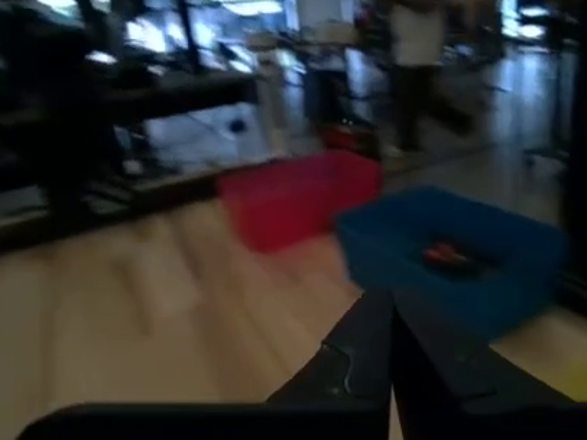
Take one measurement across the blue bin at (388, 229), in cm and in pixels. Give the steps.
Real size ≈ 20.1 cm
Edge pixels: (338, 222), (552, 293)
Apparent size = √((552 − 338)² + (293 − 222)²) = 225 px
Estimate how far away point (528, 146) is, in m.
3.476
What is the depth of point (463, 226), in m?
0.467
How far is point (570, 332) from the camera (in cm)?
35.9
